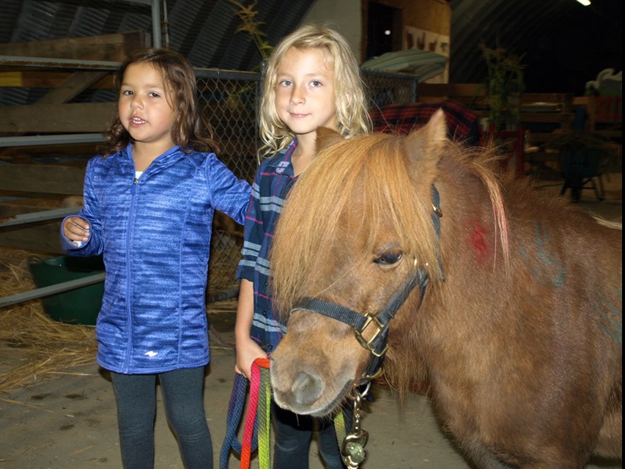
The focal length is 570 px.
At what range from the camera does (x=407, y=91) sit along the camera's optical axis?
6.88 meters

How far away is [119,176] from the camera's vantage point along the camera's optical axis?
2.27 metres

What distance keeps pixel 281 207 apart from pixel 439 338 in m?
0.69

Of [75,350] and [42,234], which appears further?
[42,234]

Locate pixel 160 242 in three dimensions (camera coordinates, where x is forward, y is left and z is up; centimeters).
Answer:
(221, 59, -3)

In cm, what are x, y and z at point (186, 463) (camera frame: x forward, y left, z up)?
(227, 50, -91)

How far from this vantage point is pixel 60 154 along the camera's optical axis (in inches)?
277

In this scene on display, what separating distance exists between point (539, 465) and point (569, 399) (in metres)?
0.23

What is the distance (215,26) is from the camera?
8033 millimetres

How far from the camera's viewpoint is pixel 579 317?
184 centimetres

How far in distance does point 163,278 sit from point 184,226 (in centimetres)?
22

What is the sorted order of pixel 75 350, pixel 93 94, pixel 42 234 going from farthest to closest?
pixel 93 94, pixel 42 234, pixel 75 350

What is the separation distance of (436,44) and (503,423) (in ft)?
38.8

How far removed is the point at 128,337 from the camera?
218cm

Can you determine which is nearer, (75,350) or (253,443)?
(253,443)

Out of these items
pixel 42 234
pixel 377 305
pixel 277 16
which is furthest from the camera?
pixel 277 16

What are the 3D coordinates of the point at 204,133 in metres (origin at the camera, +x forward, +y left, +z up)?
(2.49, 0.47, 0.44)

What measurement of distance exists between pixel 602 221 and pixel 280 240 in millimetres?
1276

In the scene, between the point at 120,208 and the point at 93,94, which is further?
the point at 93,94

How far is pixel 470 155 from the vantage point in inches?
78.5

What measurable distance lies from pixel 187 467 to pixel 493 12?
15421mm

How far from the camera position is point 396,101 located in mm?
6704

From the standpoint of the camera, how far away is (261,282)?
2.03 meters
